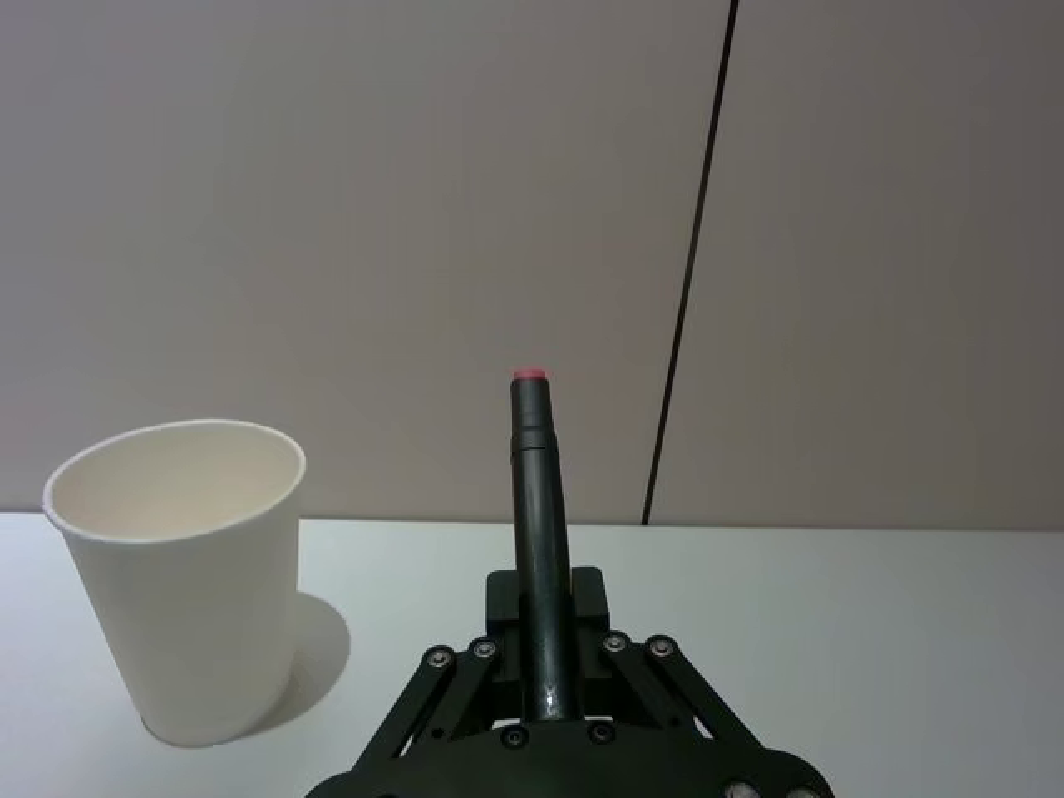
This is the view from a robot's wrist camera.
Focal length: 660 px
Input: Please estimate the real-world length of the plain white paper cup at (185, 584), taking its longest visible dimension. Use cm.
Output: Roughly 13.4 cm.
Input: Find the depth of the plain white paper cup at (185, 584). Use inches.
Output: About 8.9 in.
